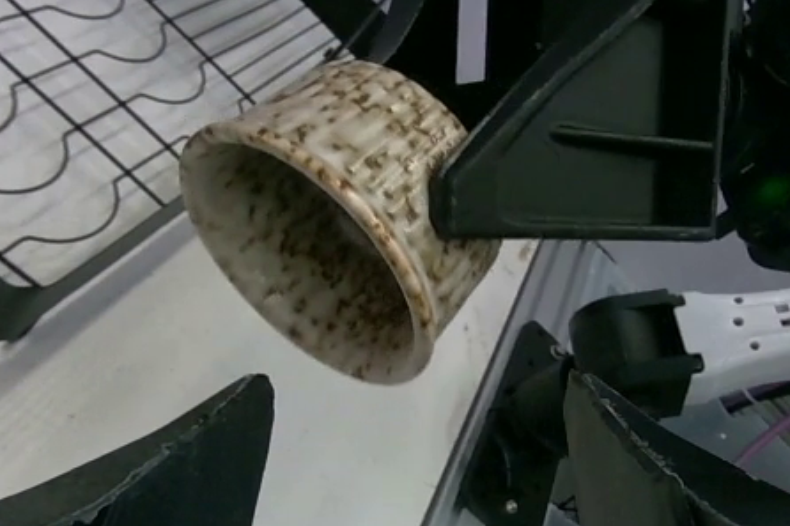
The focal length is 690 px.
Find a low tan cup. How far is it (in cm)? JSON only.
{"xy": [351, 303], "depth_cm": 17.6}
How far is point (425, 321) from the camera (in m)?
0.140
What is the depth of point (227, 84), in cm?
48.7
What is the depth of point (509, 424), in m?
0.514
